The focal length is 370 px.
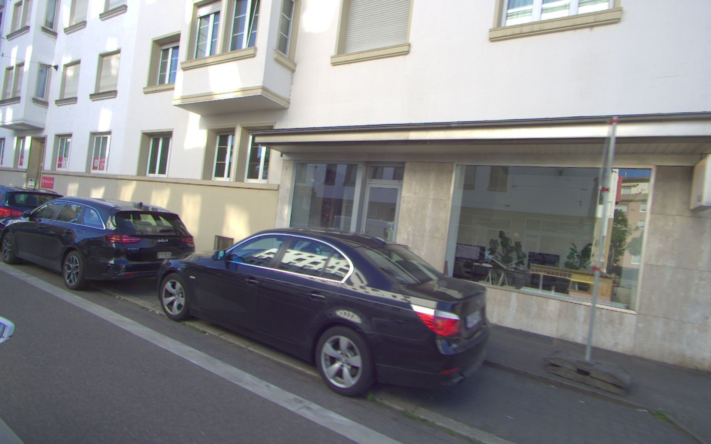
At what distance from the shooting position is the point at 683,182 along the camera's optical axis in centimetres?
532

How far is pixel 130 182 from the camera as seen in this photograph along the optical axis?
13.1m

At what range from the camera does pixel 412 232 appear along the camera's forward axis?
7418 millimetres

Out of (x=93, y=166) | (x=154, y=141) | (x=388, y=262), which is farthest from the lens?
(x=93, y=166)

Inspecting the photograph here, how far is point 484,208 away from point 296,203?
602 centimetres

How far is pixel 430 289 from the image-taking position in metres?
3.53

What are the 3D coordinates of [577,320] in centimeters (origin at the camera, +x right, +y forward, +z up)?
(354, 589, -137)

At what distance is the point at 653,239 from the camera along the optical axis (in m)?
5.48

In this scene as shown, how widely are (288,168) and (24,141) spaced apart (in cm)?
1784

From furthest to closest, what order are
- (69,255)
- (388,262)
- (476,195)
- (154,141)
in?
(154,141) > (476,195) > (69,255) > (388,262)

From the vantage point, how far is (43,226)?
258 inches

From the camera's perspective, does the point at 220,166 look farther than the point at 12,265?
Yes

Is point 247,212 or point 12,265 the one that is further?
point 247,212

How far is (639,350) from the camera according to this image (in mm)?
5460

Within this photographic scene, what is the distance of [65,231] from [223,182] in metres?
5.28

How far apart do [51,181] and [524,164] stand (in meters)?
19.6

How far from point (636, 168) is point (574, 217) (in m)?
6.26

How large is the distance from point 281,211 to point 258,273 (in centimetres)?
520

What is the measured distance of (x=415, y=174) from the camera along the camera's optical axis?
746 centimetres

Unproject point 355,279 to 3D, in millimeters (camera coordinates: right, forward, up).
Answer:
(-16, 3570, -444)

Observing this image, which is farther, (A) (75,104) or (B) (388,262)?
(A) (75,104)

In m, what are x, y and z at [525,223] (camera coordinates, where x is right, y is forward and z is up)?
(5.55, 12.06, 0.27)

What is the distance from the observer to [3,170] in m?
19.6
